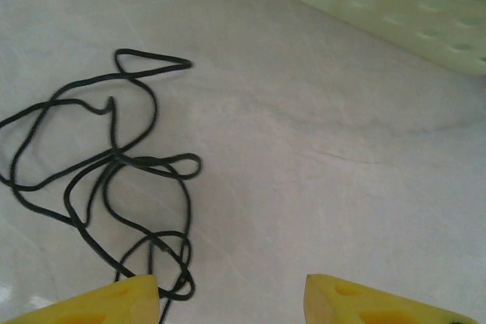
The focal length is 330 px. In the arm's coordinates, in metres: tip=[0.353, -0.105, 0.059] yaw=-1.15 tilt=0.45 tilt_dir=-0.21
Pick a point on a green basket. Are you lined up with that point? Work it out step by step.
Green basket: at (400, 9)
Going straight down, the gripper lands at: (203, 247)
Gap right in the picture ~ 0.060 m
Gap up in the picture ~ 0.084 m
Picture right, in the arm's axes = (cos(yaw), sin(yaw)) = (cos(-1.15), sin(-1.15)) = (0.408, -0.913)
Picture up, in the arm's axes = (-sin(yaw), cos(yaw)) = (0.913, 0.408)
Move = gap right * picture right + gap up * picture up = 0.060 * (0.408, -0.913) + 0.084 * (0.913, 0.408) = (0.101, -0.021) m
Target = tip + move = (0.353, -0.105) + (0.101, -0.021) = (0.454, -0.126) m
Length of the move = sqrt(0.101**2 + (-0.021)**2) = 0.103 m
Lined up (within 0.02 m)? 0.103 >= 0.02, so no
